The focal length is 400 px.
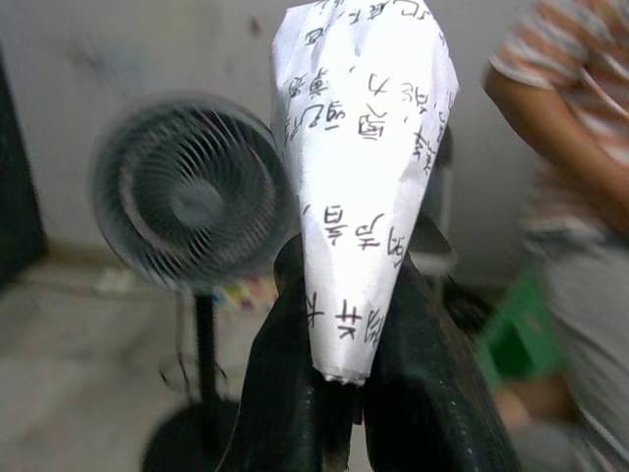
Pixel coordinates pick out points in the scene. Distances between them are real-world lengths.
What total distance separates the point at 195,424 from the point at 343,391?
0.978m

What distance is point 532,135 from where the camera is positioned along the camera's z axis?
674 millimetres

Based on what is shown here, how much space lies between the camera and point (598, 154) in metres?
0.591

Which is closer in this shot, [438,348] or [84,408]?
[438,348]

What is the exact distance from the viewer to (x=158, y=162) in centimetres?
50.6

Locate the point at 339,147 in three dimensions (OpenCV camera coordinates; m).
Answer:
(0.004, -0.013, 0.061)

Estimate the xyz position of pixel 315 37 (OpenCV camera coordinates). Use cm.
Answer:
(0.0, -3.8, 7.7)

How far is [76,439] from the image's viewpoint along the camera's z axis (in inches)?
34.06

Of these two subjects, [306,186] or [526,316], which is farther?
[526,316]

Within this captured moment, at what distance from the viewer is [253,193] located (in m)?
0.535

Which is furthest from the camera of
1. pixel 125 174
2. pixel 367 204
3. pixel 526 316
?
pixel 526 316

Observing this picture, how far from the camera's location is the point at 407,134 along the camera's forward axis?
6.2 centimetres

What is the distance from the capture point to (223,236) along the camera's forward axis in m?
0.545

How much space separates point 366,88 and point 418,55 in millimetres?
12

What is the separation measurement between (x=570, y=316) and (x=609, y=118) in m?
0.324

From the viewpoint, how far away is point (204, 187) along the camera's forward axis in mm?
522

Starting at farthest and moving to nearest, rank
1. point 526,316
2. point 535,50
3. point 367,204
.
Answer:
point 526,316, point 535,50, point 367,204

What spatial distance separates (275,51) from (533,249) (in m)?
0.769

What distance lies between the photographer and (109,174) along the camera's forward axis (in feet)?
1.609

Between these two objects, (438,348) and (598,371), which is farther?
(598,371)

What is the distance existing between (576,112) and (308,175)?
0.763 m

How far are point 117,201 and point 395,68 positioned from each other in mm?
516

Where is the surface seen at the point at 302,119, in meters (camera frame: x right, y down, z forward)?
(-0.002, -0.019, 0.067)
